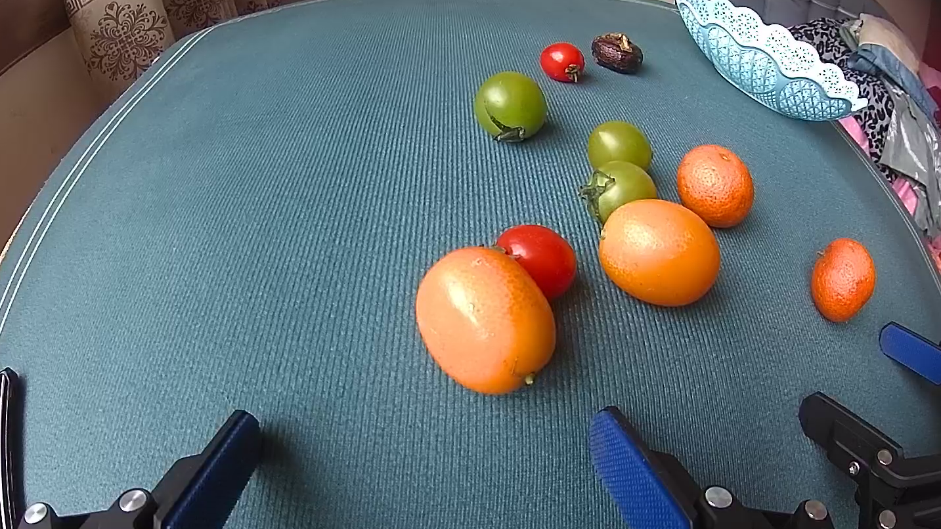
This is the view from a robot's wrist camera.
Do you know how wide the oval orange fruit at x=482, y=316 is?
3.4 centimeters
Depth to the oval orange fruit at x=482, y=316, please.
9.9 centimeters
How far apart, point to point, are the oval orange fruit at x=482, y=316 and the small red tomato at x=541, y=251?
3.6 centimeters
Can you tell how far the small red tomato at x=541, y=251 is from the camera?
12.1 centimeters
